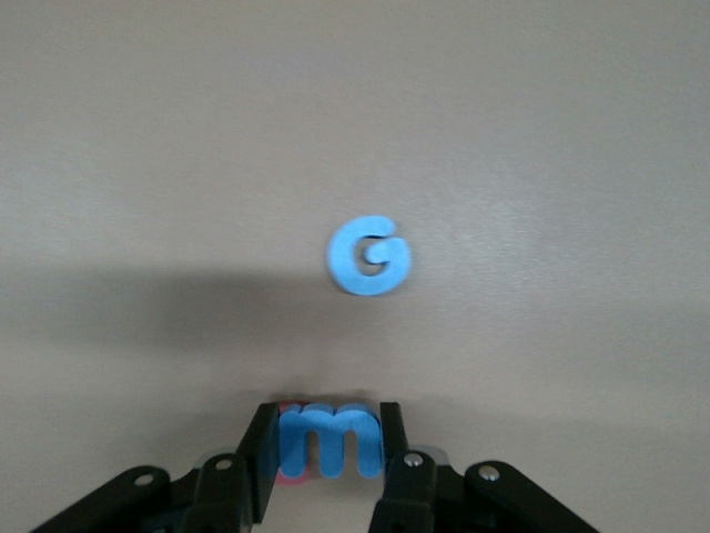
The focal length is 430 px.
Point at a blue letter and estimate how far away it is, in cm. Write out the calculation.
Location: (391, 252)
Edges: (331, 275), (403, 239)
Size in the image = sqrt((403 - 331)**2 + (275 - 239)**2) = 80 px
Actual size ~ 3.1 cm
Distance = focal length * actual size / size in the image = 430 * 3.1 / 80 = 16.7 cm
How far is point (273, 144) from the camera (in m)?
0.178
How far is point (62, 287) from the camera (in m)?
0.175
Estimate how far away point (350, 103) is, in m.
0.178
